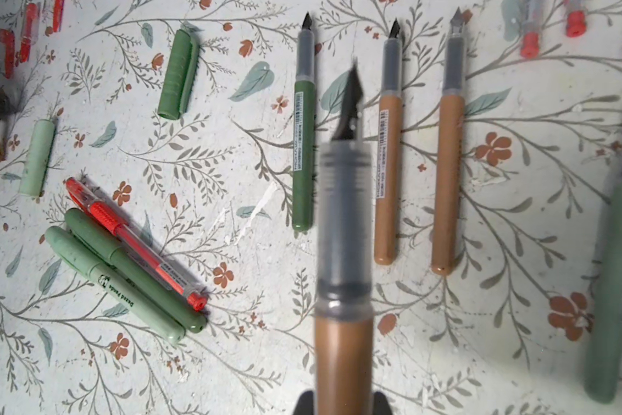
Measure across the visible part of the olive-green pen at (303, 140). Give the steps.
Real size ~ 12.1 cm
Edge pixels: (301, 231), (306, 14)
Apparent size = sqrt((306 - 301)**2 + (231 - 14)**2) = 217 px
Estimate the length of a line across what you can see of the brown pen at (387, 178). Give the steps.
Real size ~ 11.8 cm
Edge pixels: (385, 264), (392, 26)
Apparent size = sqrt((392 - 385)**2 + (264 - 26)**2) = 238 px
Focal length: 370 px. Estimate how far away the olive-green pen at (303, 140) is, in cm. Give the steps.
Distance = focal length * real size / apparent size = 370 * 12.1 / 217 = 20.6 cm
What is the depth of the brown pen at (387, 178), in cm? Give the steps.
Distance = focal length * real size / apparent size = 370 * 11.8 / 238 = 18.3 cm
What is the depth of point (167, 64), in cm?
26.7
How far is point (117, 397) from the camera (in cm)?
23.2
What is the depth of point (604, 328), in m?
0.143
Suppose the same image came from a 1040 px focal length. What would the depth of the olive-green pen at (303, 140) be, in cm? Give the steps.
Distance = focal length * real size / apparent size = 1040 * 12.1 / 217 = 58.0 cm
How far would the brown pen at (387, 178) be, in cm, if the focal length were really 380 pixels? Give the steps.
Distance = focal length * real size / apparent size = 380 * 11.8 / 238 = 18.8 cm
